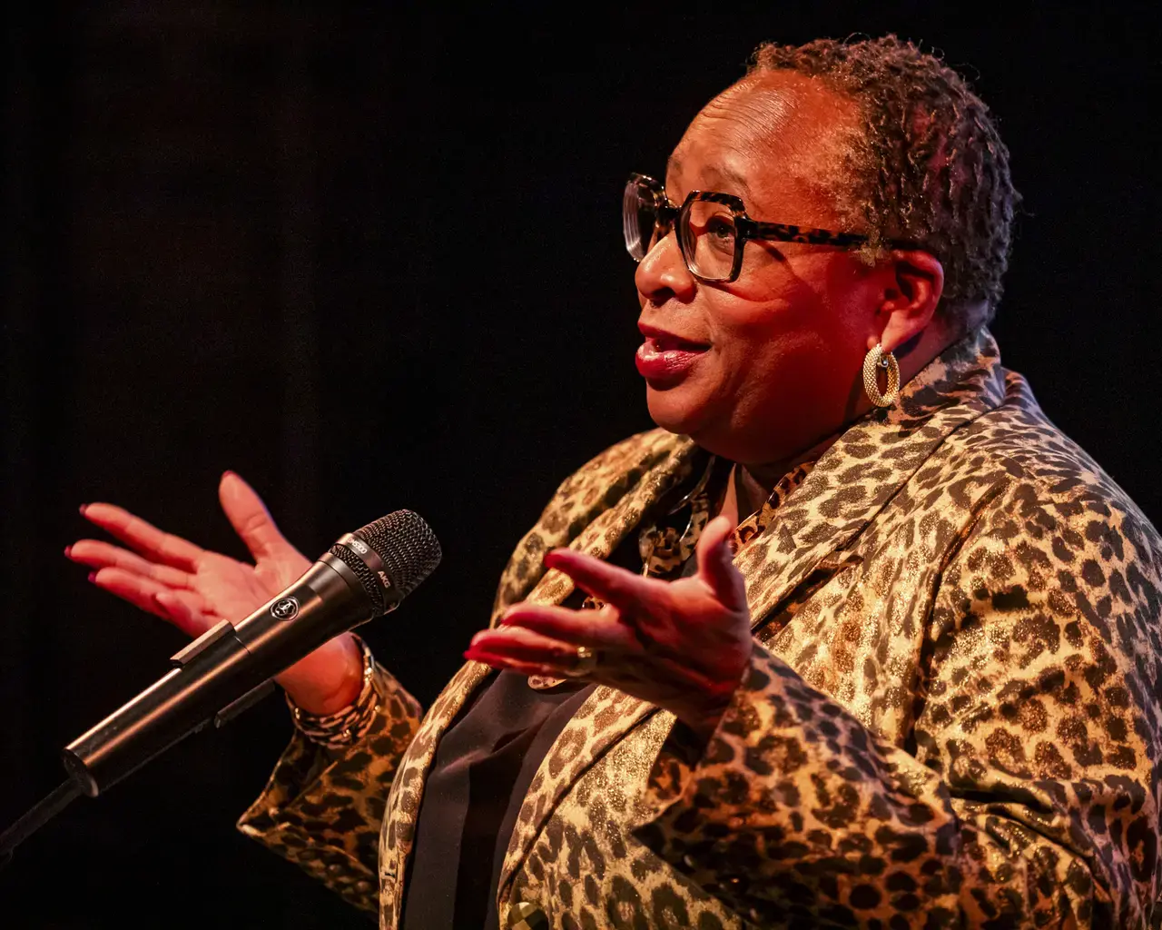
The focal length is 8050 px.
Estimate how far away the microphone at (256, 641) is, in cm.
428.5
